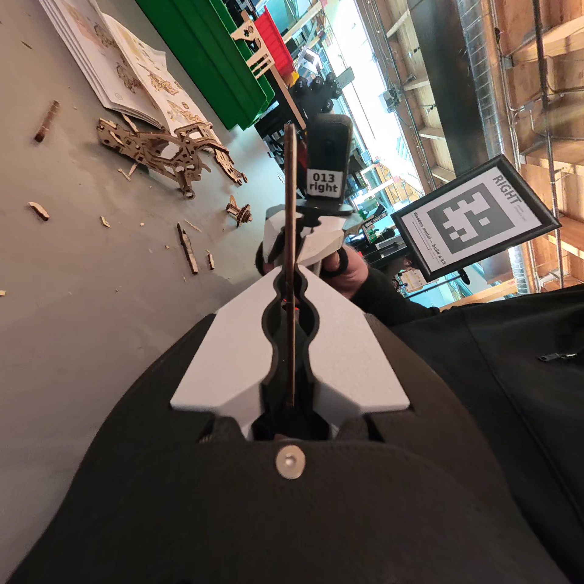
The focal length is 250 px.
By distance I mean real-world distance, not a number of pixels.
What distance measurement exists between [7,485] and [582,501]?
0.288 metres

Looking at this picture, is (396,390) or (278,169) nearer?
(396,390)

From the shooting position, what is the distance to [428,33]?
3.128 meters

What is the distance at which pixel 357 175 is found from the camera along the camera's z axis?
334.2cm

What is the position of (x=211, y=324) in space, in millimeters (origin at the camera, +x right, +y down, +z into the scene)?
(-29, 12, 90)

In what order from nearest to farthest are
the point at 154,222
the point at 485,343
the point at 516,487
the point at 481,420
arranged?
the point at 516,487 < the point at 481,420 < the point at 154,222 < the point at 485,343

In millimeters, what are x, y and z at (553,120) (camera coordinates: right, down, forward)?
(3366, -2203, 3155)

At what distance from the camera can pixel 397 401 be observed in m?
0.064

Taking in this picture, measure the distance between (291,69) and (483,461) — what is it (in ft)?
6.994

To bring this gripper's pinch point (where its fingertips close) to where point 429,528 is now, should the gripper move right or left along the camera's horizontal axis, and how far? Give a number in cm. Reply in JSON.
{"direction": "right", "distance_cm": 2.3}

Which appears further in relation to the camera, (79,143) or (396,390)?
(79,143)

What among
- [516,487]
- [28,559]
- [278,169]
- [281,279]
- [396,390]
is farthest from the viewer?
[278,169]

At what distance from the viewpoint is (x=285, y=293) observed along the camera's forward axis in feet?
0.423

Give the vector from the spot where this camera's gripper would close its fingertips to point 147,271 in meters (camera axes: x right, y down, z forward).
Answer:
(-0.116, -0.001, 0.046)

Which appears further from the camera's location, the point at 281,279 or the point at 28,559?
the point at 281,279

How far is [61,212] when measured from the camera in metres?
0.161

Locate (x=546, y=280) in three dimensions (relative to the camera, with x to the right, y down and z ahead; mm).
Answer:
(4695, -210, 4521)

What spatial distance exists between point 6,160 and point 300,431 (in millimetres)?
289

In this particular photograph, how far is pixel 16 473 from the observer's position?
101 mm

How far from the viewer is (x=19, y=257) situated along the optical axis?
13.2 cm

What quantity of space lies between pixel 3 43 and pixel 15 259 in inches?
7.09

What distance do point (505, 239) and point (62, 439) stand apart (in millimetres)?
865

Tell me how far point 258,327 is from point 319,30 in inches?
269.41

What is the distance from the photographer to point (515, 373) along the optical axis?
0.696ft

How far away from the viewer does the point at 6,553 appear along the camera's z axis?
0.091 metres

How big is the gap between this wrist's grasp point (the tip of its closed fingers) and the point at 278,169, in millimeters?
704

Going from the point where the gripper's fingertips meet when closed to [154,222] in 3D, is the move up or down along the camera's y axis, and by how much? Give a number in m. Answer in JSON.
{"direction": "up", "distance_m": 0.049}
